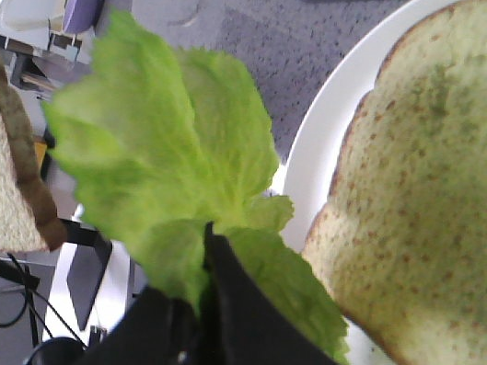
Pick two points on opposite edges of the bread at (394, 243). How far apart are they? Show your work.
True size ~ 13.6 cm
Edges: (394, 45), (394, 360)
Size in pixels = 360 - 45 = 315 px
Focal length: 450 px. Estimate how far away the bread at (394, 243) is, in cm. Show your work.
Depth = focal length * true size / size in pixels = 450 * 13.6 / 315 = 19.4 cm
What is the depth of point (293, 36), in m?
0.32
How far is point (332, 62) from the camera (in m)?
0.28
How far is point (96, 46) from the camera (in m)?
0.12
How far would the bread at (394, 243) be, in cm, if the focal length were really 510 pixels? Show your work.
Depth = focal length * true size / size in pixels = 510 * 13.6 / 315 = 22.0 cm
